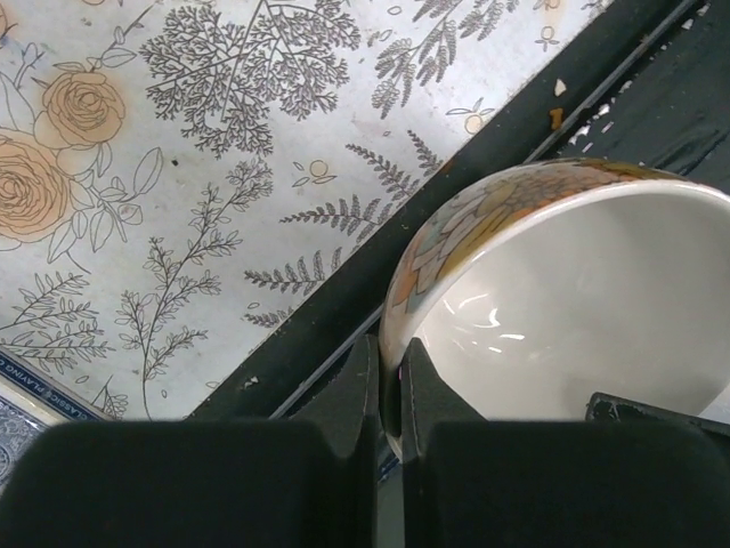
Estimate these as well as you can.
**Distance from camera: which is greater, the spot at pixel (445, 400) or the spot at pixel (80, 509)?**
the spot at pixel (445, 400)

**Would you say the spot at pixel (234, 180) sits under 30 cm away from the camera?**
yes

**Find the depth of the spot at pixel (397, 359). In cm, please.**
around 11.7 cm

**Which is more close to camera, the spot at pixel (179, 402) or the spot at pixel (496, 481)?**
the spot at pixel (496, 481)

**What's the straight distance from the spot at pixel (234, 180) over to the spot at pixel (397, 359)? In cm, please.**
around 12.6 cm

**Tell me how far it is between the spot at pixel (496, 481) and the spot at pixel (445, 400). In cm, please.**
around 6.1 cm

